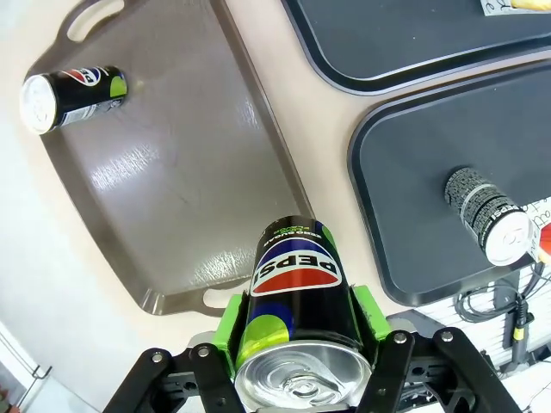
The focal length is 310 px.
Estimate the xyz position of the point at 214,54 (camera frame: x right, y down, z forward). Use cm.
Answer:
(-6.6, -16.6, 27.2)

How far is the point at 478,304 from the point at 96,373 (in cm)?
261.4

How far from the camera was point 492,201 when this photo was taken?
225 millimetres

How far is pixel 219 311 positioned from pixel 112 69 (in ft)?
1.06

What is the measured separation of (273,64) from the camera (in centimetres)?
27.5

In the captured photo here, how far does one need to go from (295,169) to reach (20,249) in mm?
549

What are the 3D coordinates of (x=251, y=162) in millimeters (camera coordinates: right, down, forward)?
(-31, -63, 323)

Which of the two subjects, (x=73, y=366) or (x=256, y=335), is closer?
(x=256, y=335)

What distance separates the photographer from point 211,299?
0.41m

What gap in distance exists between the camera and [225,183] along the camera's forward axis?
33.8 centimetres

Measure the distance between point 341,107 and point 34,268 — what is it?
60.8 cm

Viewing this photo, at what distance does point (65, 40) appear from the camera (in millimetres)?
255

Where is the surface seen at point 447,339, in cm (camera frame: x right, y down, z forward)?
(5.5, 3.9, 8.9)

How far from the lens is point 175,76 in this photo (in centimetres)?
28.5

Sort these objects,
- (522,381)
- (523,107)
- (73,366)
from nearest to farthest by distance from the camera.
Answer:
(523,107) < (522,381) < (73,366)

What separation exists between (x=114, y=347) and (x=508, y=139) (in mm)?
2202

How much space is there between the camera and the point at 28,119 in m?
0.20

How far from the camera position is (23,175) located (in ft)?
1.19

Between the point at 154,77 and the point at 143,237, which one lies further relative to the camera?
the point at 143,237

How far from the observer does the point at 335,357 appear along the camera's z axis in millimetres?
94

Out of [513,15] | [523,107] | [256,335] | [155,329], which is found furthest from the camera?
[155,329]

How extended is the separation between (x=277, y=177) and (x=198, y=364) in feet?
0.85

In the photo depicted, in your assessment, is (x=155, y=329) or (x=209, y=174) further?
(x=155, y=329)
